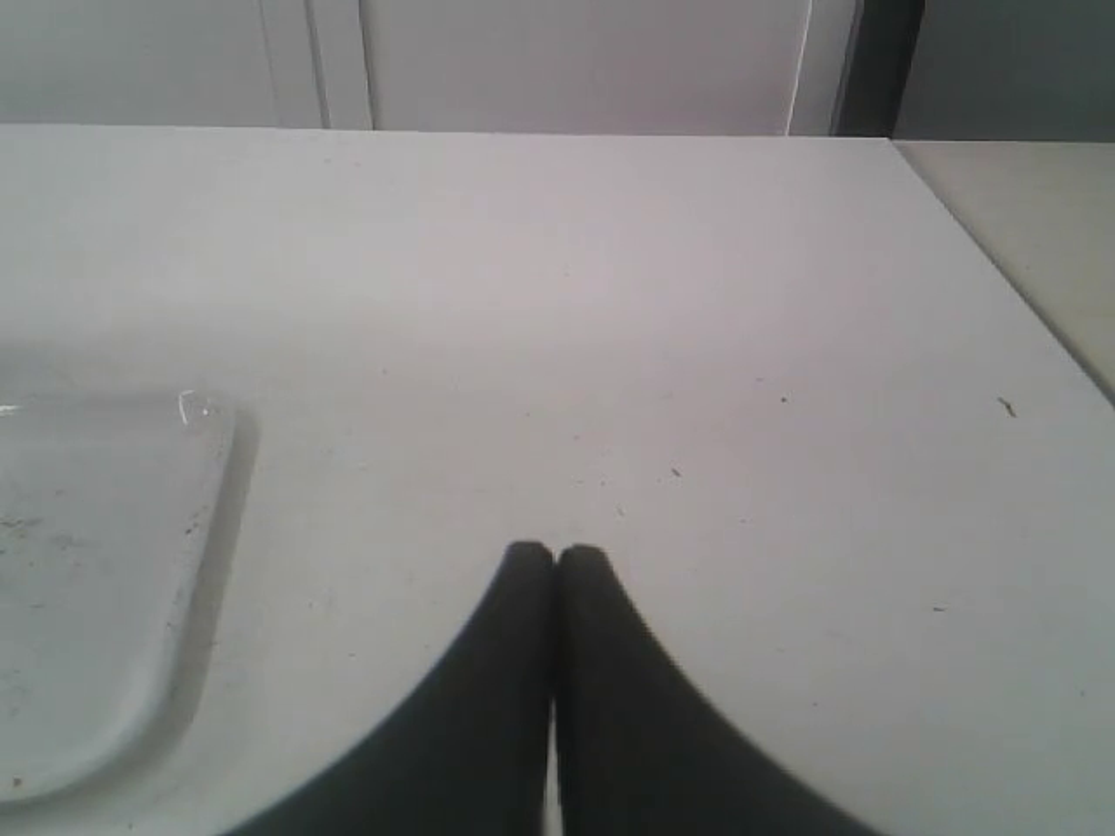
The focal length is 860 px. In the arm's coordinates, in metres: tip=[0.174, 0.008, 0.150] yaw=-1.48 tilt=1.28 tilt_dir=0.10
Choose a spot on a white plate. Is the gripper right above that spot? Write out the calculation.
White plate: pixel (110, 479)
Where the gripper would land: below the image
Gap right in the image ≈ -0.189 m
Gap up in the image ≈ 0.190 m
Image right, in the arm's axes = (cos(yaw), sin(yaw)) = (cos(-1.48), sin(-1.48)) = (0.091, -0.996)
Image up, in the arm's axes = (-sin(yaw), cos(yaw)) = (0.996, 0.091)
Move = gap right × image right + gap up × image up = -0.189 × (0.091, -0.996) + 0.190 × (0.996, 0.091) = (0.172, 0.206) m
New position = tip + move = (0.174, 0.008) + (0.172, 0.206) = (0.346, 0.214) m
Distance to move = √(0.172² + 0.206²) = 0.268 m
Lined up (within 0.02 m)? 0.268 ≥ 0.02, so no
